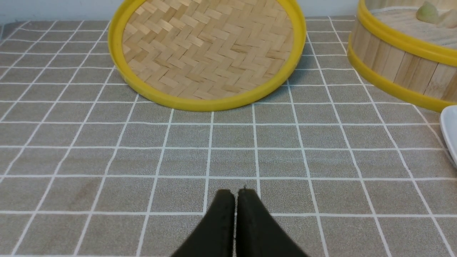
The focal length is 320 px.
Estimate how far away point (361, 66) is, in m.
0.43
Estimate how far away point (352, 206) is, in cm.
27.7
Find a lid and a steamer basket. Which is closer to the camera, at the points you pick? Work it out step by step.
Lid: pixel (206, 53), depth ~ 43.5 cm
Steamer basket: pixel (393, 64), depth ~ 38.3 cm
Comparison: 38.3 < 43.5
Closer to the camera: steamer basket
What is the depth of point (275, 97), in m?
0.39
